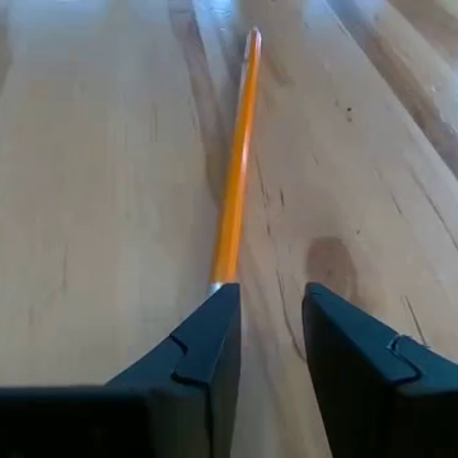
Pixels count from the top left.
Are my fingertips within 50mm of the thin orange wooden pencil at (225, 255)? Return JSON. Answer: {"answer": true}
